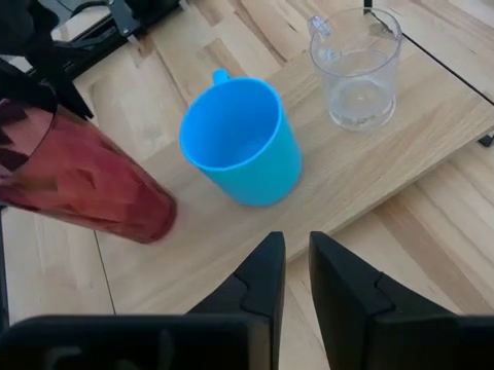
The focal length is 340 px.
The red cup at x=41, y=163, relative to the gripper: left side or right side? Left
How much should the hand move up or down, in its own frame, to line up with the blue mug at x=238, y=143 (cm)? Down 2.1 cm
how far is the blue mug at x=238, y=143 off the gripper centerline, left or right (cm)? Left 4.4 cm
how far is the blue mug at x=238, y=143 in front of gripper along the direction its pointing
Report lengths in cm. 23.7 cm
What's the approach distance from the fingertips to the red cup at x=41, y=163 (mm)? 115 mm
